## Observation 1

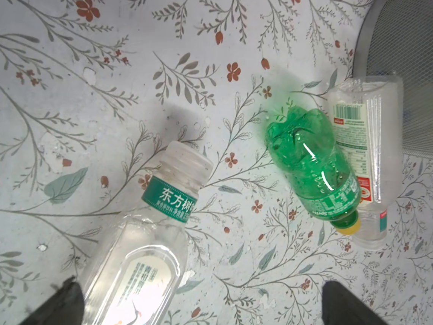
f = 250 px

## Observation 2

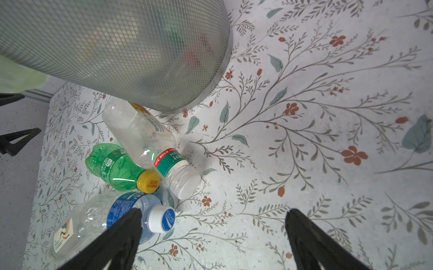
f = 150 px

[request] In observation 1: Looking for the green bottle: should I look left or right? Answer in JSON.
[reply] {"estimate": "right"}
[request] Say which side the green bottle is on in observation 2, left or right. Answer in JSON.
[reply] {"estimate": "left"}
